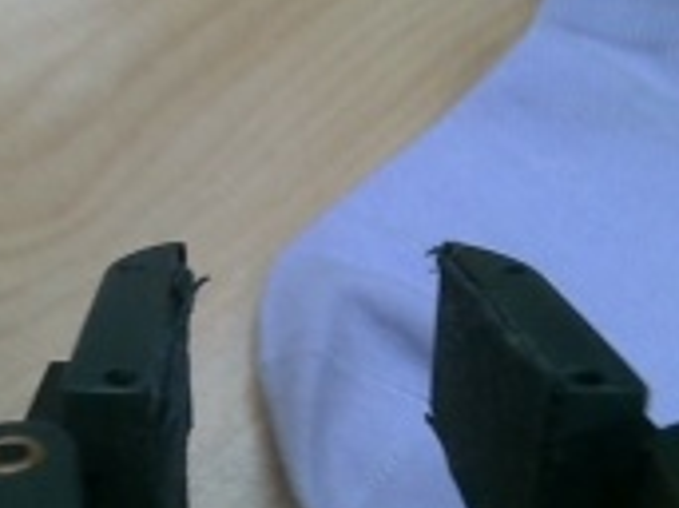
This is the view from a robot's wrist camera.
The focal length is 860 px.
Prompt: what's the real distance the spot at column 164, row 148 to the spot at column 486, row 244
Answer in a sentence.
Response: From the spot at column 164, row 148 to the spot at column 486, row 244 it is 0.067 m.

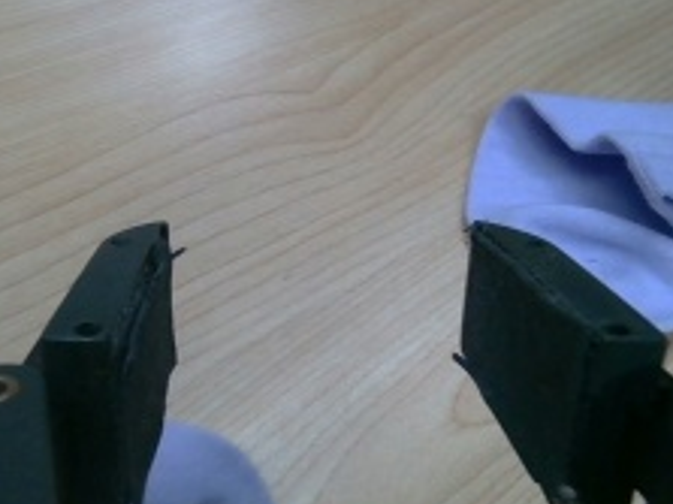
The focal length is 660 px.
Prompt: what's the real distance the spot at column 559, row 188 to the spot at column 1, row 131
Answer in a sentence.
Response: From the spot at column 559, row 188 to the spot at column 1, row 131 it is 0.184 m.

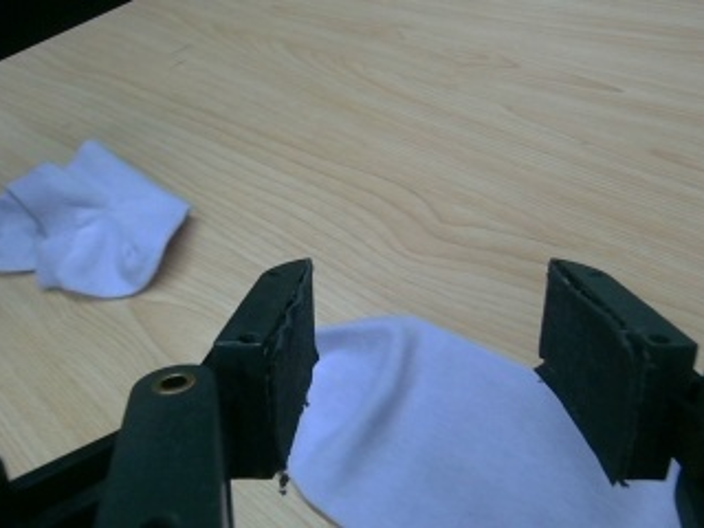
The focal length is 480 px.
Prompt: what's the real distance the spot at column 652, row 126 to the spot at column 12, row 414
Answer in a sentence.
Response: From the spot at column 652, row 126 to the spot at column 12, row 414 it is 0.352 m.

